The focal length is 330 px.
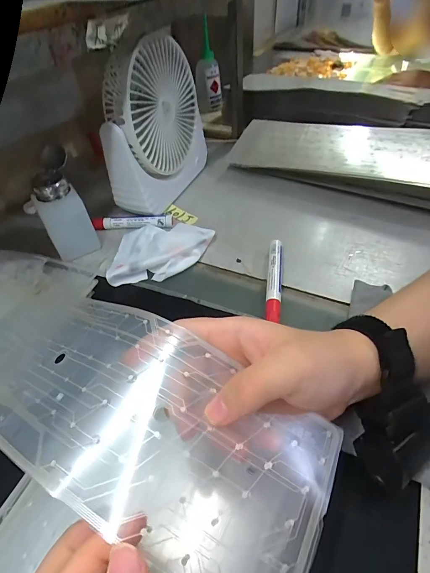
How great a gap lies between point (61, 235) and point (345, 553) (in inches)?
16.48

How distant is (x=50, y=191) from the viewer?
0.387 m

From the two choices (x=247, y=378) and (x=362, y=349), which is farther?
(x=362, y=349)

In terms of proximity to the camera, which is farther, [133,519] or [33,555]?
[33,555]

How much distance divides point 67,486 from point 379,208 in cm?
47.3

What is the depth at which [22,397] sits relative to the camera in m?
0.218

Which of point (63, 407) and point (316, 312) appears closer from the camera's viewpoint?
point (63, 407)

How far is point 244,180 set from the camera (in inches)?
21.65

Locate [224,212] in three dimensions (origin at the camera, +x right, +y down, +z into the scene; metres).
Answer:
(0.015, -0.110, 0.498)

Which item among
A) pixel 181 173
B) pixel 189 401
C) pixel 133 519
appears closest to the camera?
pixel 133 519

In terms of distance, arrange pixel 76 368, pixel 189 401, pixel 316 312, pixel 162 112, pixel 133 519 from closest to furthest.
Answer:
pixel 133 519, pixel 189 401, pixel 76 368, pixel 316 312, pixel 162 112

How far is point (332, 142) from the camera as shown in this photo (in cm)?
50.2

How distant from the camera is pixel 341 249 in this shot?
41.5 centimetres

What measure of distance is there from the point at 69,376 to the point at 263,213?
35.9 centimetres

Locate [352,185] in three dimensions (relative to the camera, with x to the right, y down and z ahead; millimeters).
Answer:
(192, -142, 469)

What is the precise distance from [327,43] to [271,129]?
3.313 feet

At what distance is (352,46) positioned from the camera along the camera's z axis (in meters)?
1.236

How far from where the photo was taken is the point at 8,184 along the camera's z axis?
0.555 m

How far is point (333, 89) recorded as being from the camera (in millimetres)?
601

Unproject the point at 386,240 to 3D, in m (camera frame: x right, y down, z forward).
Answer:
(0.217, -0.058, 0.422)

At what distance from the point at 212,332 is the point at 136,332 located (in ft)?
0.167

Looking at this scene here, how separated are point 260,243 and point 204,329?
236 mm

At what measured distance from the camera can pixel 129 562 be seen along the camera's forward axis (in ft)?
0.461
